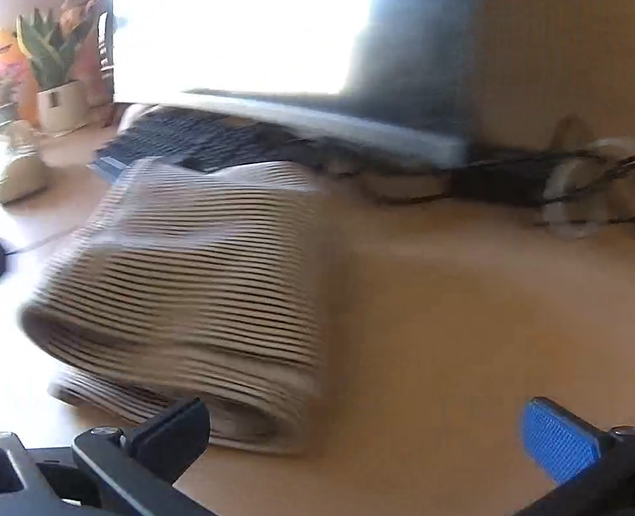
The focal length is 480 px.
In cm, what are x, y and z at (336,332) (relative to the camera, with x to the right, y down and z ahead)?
(1.2, 4.6, 29.8)

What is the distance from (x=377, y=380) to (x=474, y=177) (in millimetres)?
253

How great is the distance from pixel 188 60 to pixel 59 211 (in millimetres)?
260

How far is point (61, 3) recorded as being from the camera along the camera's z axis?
1.441 metres

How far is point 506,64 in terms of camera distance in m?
0.440

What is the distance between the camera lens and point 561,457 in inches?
3.63

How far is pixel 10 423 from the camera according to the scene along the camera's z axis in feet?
0.856

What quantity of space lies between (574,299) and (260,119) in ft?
1.032

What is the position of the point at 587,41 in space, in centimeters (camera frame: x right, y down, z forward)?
(23.8, -20.3, 35.4)

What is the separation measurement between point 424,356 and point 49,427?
0.238 metres

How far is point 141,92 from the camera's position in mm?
726

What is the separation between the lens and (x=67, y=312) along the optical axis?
210mm

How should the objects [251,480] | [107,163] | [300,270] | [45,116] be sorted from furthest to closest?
1. [45,116]
2. [107,163]
3. [300,270]
4. [251,480]

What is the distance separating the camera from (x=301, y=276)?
0.833 feet

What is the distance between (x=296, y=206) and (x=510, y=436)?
0.581 ft

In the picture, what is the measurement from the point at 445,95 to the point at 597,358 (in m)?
0.178

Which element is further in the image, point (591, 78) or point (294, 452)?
point (591, 78)

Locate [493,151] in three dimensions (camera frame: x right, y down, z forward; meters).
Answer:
(0.176, -0.111, 0.458)

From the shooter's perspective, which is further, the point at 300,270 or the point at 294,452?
the point at 300,270

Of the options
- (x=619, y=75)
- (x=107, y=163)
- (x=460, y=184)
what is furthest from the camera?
(x=107, y=163)

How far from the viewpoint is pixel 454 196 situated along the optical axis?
0.447 m

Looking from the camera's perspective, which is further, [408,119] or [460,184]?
[460,184]

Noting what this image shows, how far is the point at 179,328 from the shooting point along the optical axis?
22.3cm
